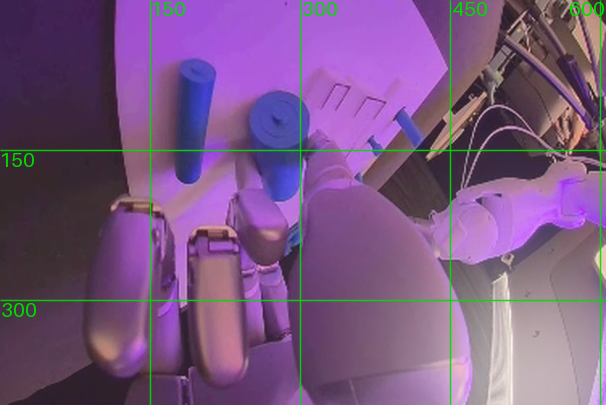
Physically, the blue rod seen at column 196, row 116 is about 0.048 m in length.
